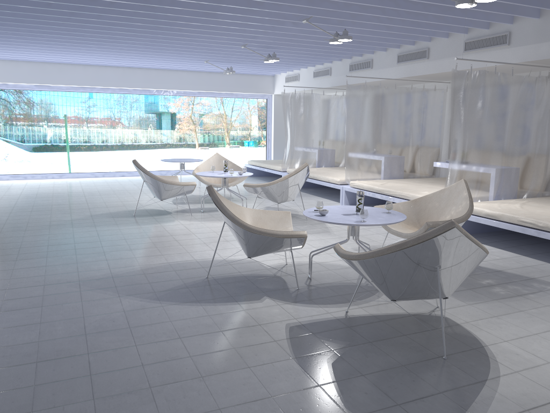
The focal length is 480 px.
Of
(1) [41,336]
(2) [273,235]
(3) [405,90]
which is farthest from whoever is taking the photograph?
(3) [405,90]

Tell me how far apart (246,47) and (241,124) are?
612 cm

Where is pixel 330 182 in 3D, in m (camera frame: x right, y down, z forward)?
(0.92, -0.40, 7.95)

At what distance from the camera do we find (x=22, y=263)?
13.8 feet

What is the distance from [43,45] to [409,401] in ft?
26.9

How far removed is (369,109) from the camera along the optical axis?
7459 mm

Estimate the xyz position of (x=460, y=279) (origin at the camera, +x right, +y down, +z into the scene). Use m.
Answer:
(1.09, 0.43, 2.81)

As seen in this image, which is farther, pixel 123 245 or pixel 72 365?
pixel 123 245

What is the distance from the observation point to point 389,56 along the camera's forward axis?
308 inches

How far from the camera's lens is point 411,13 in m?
5.49

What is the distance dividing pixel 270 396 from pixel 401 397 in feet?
1.99

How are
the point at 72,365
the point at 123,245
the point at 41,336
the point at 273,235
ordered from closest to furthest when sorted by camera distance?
the point at 72,365 → the point at 41,336 → the point at 273,235 → the point at 123,245

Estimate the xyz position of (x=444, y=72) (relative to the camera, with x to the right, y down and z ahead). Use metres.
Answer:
(2.41, -1.90, 6.75)

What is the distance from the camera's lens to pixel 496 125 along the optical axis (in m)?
5.58

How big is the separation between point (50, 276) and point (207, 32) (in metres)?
4.18

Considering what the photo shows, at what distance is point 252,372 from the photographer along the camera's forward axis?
7.90 ft

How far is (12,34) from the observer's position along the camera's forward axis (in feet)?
22.6

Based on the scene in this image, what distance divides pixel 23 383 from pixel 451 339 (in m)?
2.31

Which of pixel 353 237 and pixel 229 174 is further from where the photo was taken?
pixel 229 174

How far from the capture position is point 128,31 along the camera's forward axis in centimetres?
656

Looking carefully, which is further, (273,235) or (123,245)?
(123,245)

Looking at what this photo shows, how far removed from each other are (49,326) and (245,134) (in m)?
11.3

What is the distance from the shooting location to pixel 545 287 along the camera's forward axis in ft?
12.3
